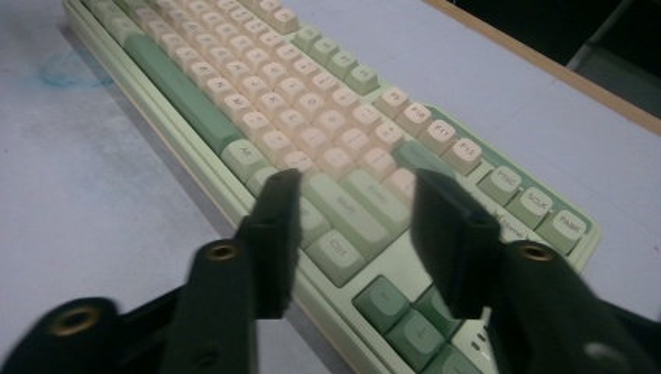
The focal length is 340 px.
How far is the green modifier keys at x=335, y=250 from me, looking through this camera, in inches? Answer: 5.9 inches
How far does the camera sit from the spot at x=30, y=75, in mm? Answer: 221 millimetres
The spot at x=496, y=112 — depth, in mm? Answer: 302 millimetres
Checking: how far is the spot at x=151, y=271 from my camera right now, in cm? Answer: 15.7 centimetres
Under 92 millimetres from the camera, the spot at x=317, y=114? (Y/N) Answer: N
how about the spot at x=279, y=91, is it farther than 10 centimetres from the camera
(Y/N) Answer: Y
